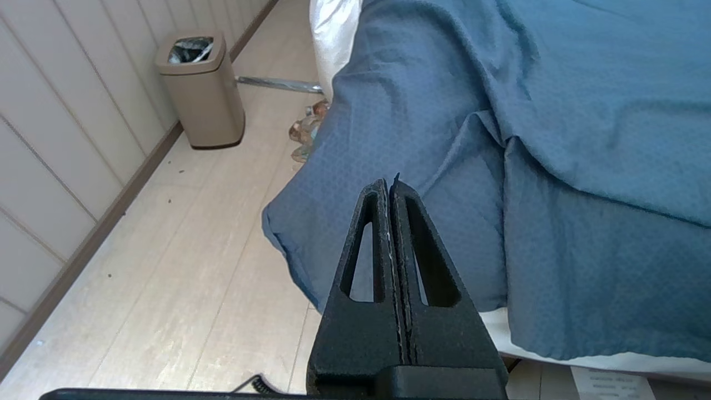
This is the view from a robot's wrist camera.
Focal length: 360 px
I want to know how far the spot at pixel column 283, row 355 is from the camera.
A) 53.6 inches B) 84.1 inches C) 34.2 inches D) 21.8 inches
C) 34.2 inches
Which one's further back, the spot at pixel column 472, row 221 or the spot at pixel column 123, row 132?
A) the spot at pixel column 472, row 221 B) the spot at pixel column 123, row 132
B) the spot at pixel column 123, row 132
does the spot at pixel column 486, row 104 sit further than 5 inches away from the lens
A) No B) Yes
B) Yes
